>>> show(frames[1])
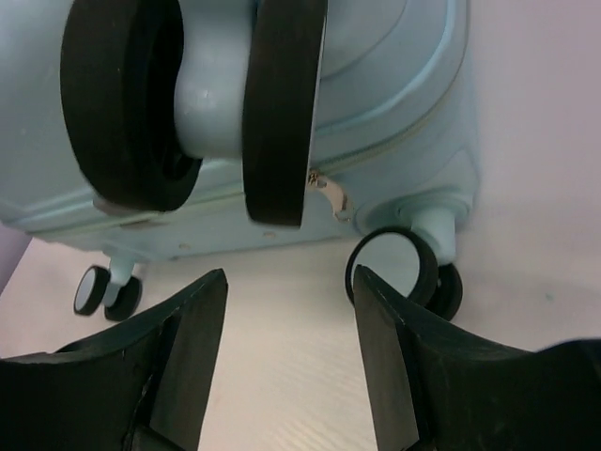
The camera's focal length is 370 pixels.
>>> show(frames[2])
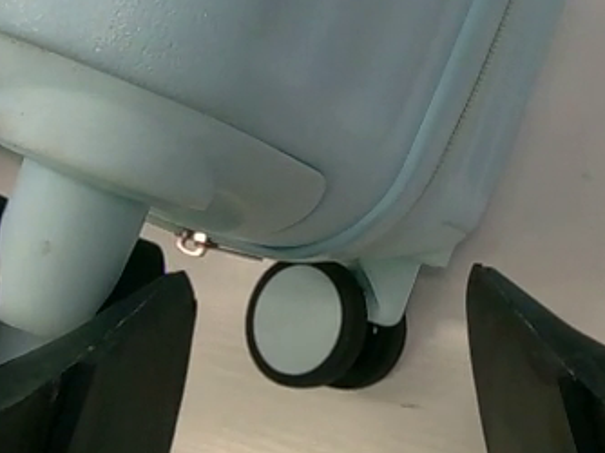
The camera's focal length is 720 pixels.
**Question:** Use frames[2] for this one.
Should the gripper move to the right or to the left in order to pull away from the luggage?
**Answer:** right

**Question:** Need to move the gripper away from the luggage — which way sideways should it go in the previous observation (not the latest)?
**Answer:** left

